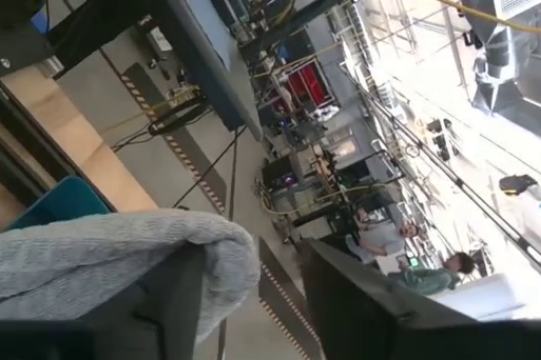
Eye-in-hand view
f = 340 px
What's the fingertip-to-target distance if the target is the cloth at <224, 258>? Report lengths in inches. Leave out the unit.
Answer:
0.5
